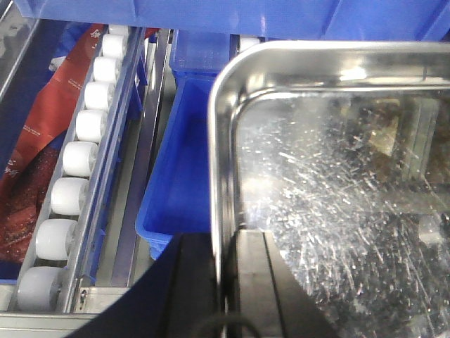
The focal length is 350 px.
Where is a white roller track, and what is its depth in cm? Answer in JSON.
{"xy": [76, 163], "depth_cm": 29.1}
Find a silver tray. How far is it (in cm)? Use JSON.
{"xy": [338, 197], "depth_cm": 15.0}
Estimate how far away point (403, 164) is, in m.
0.161
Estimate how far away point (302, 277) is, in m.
0.143
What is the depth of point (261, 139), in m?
0.154
